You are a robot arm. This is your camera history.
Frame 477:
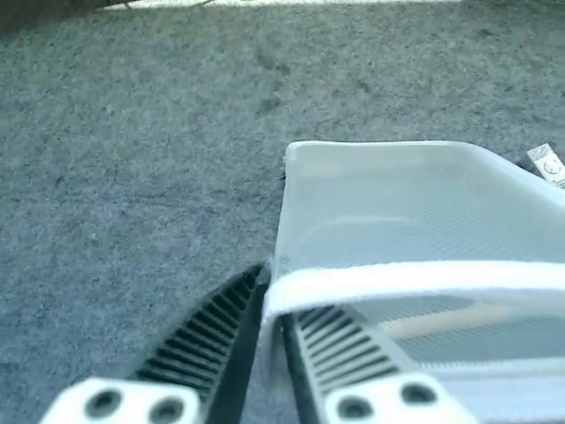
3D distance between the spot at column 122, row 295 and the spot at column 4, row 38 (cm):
26.3
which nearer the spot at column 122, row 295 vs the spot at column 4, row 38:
spot at column 122, row 295
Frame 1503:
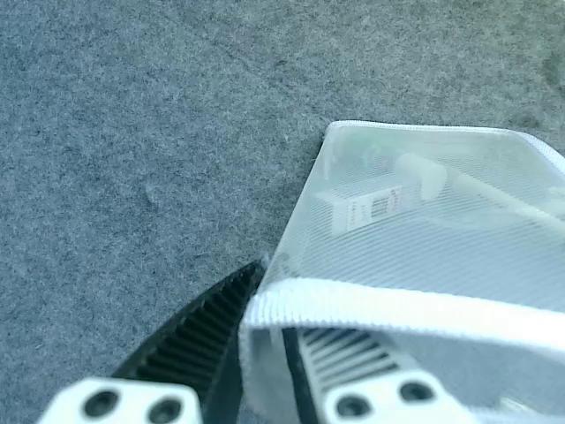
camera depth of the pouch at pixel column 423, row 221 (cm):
24.5
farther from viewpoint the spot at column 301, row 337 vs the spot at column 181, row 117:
spot at column 181, row 117
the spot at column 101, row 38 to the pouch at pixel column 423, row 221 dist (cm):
25.7
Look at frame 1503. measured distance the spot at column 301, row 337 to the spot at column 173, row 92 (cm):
23.2
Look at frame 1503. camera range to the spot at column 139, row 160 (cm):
27.5
